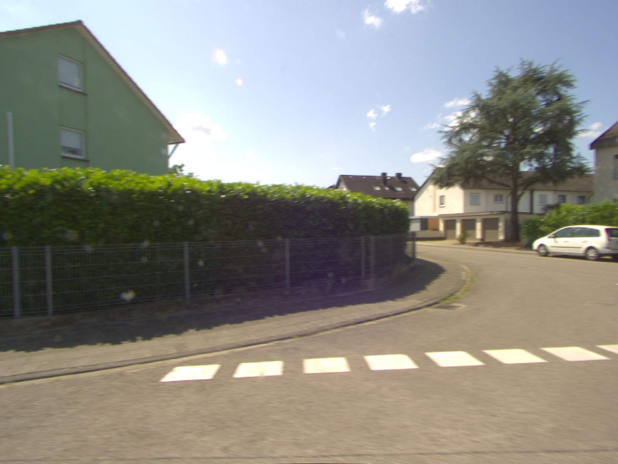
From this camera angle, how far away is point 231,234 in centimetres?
795

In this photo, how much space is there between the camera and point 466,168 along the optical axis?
28025 millimetres

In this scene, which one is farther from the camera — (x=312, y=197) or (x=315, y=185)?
(x=315, y=185)

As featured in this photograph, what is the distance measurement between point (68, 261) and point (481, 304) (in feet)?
25.6

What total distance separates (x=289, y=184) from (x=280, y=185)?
0.45 meters

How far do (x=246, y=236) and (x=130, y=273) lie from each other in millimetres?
2293

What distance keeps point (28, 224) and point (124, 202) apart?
1.41m

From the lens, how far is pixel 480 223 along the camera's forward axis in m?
35.6

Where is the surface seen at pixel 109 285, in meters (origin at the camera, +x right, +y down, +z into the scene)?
(-3.43, 0.89, 6.60)

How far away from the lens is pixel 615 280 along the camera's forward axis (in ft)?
34.0

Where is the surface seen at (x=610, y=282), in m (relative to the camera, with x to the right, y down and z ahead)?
(8.30, 1.32, 10.21)

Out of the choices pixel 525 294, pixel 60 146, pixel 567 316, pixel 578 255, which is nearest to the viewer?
pixel 567 316

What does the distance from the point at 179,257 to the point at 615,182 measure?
28.8 meters

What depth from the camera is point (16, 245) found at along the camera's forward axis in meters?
6.05

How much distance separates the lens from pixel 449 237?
4060cm

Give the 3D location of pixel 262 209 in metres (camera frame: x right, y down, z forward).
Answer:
(-1.00, -0.47, 8.28)

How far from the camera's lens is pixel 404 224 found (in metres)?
13.9

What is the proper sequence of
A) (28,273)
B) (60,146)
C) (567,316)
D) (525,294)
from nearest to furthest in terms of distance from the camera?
(28,273) → (567,316) → (525,294) → (60,146)

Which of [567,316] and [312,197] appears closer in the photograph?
[567,316]

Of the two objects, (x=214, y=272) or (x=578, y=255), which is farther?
(x=578, y=255)

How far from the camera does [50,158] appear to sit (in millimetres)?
15114

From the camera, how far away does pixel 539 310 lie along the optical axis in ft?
23.3

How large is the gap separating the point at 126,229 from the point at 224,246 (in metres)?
1.87
